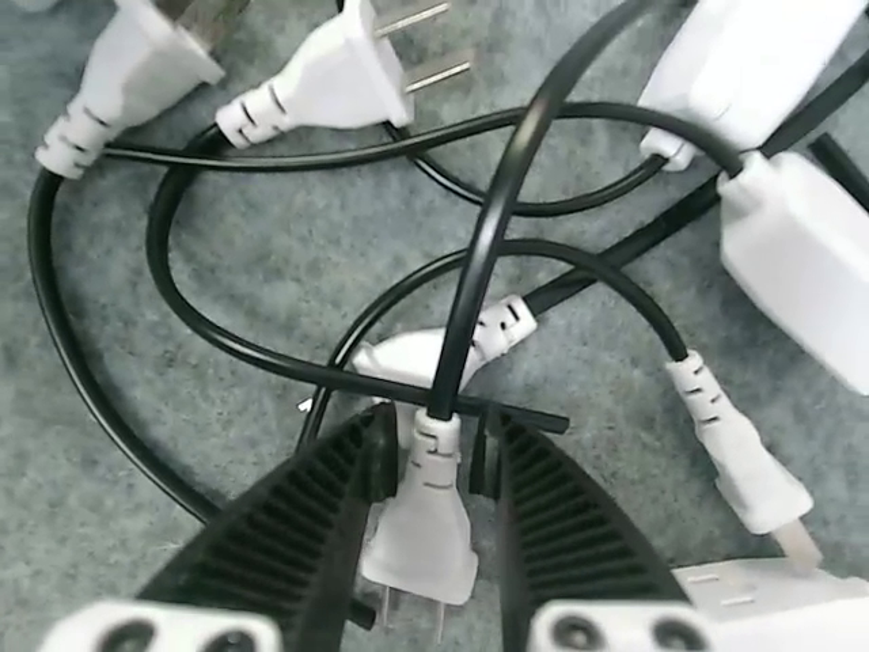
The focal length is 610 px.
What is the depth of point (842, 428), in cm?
15.0
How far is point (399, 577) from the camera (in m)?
0.13
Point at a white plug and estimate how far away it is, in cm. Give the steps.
Location: (767, 499)
Edges: (670, 376), (820, 563)
Size in the image = √((820 - 670)² + (563 - 376)²) = 240 px
True size ≈ 5.2 cm
Depth = focal length · true size / size in the image = 610 · 5.2 / 240 = 13.2 cm
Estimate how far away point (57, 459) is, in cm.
13.0
